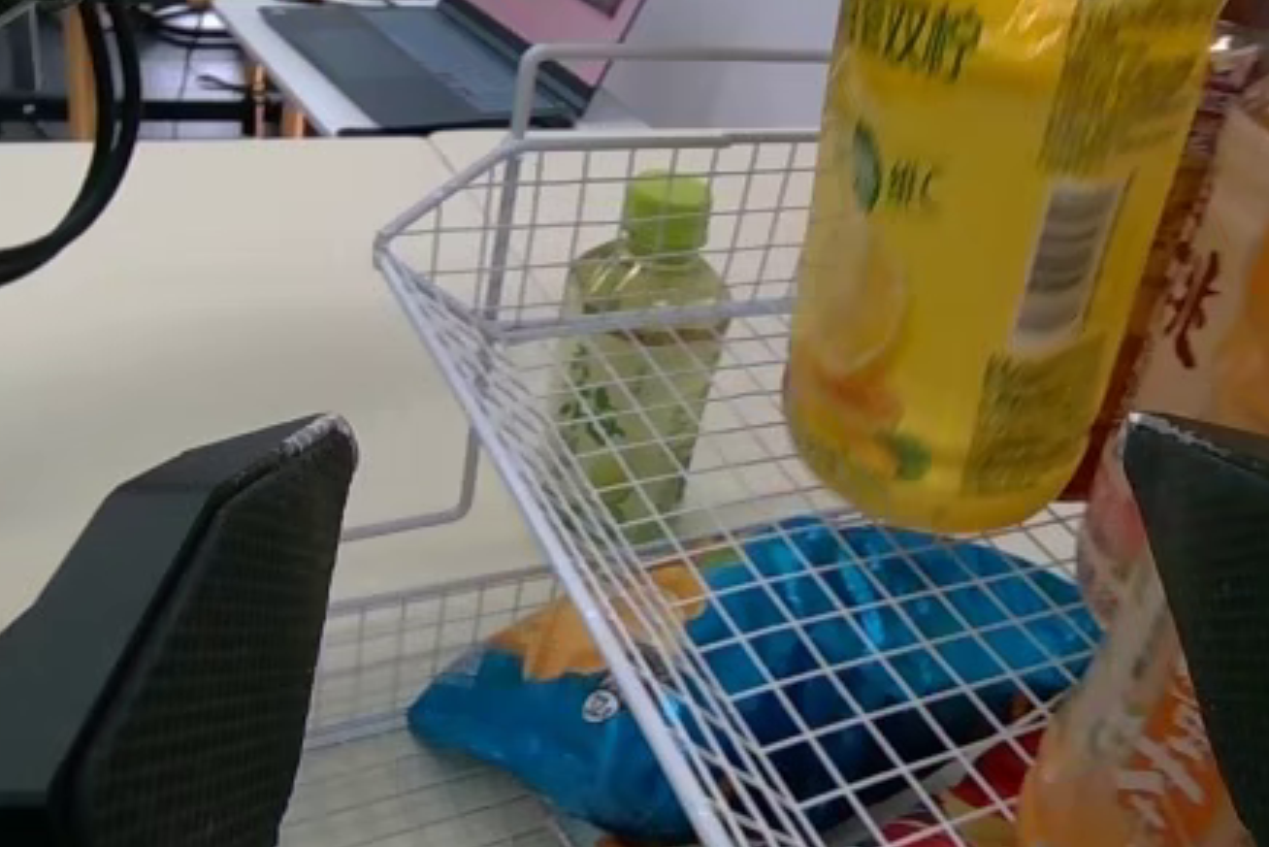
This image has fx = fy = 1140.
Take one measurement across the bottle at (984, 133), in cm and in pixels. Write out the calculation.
Real span ≈ 5.6 cm
Opposite edges: (827, 108), (1175, 164)
Apparent span = √((1175 - 827)² + (164 - 108)²) = 352 px
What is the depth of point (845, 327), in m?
0.20
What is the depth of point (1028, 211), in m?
0.18
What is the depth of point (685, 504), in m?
0.50
